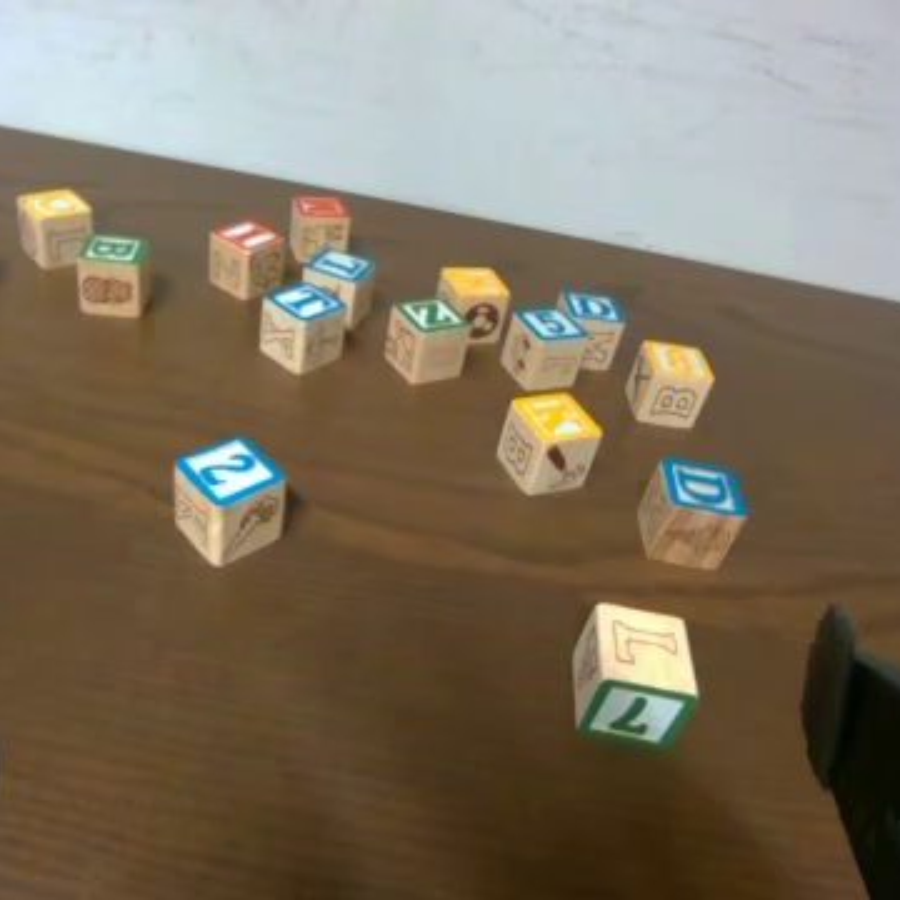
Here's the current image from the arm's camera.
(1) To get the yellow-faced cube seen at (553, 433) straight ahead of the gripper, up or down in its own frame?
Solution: The gripper should go down.
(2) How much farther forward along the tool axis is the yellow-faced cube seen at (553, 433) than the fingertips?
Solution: About 23.7 cm along the axis.
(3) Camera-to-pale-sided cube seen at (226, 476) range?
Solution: Depth: 28.6 cm.
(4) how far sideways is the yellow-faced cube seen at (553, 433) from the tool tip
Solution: 6.7 cm right.
